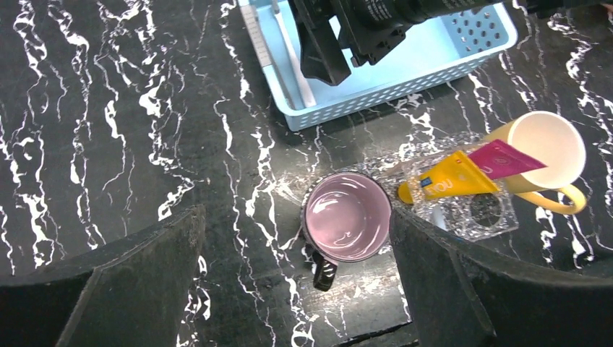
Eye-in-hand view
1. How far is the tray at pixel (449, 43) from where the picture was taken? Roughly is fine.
Around 45 cm.
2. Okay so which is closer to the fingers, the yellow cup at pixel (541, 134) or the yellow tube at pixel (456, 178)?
The yellow tube.
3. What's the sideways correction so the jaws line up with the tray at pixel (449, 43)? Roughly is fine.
Right by 22 cm.
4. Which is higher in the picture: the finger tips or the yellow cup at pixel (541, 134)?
The yellow cup at pixel (541, 134).
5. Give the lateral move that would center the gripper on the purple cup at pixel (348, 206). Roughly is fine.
Right by 6 cm.
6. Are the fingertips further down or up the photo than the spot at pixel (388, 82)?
Down.
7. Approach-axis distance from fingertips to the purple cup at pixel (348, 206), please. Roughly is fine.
Around 13 cm.
